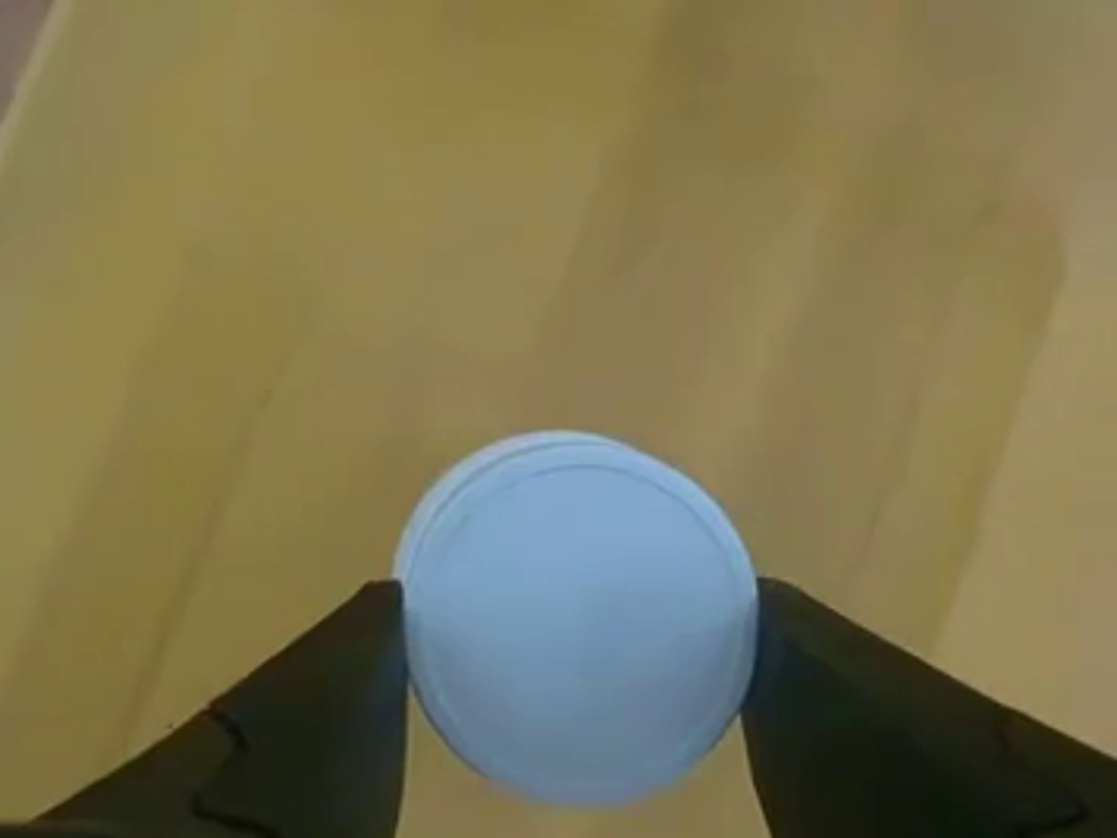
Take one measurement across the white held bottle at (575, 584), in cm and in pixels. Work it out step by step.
Real size ≈ 3.6 cm
Edges: (575, 434), (575, 805)
Size in pixels = 805 − 434 = 371 px
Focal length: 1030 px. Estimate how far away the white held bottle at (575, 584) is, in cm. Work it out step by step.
Distance from the camera = focal length × real size ÷ size in pixels = 1030 × 3.6 ÷ 371 = 10.0 cm
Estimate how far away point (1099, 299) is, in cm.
21.0
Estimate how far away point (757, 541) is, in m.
0.203
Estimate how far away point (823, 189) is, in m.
0.207
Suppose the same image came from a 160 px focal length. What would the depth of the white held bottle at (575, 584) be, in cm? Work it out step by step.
Distance from the camera = focal length × real size ÷ size in pixels = 160 × 3.6 ÷ 371 = 1.6 cm
